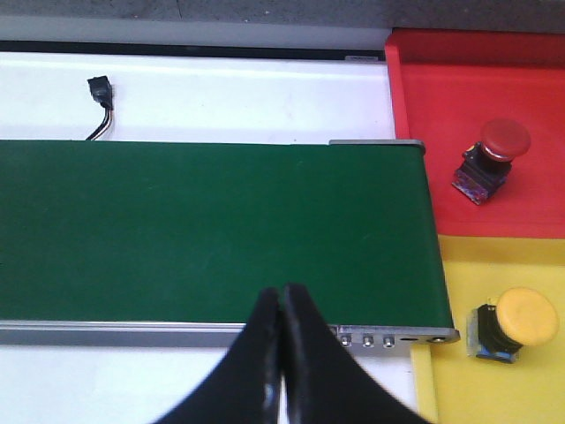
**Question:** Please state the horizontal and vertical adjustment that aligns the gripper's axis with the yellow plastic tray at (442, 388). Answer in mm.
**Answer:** right: 118 mm, down: 175 mm

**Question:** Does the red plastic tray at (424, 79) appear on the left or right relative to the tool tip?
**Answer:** right

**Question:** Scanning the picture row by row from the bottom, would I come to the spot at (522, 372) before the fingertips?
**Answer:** yes

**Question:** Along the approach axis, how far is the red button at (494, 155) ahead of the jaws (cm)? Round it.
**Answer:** 24 cm

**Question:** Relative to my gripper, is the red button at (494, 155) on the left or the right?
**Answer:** right

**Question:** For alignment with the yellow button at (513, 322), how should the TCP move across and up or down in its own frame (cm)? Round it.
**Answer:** right: 14 cm, down: 10 cm

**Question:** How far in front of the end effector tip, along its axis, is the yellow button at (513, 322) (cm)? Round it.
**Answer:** 14 cm

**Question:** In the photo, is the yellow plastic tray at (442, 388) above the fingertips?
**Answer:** no

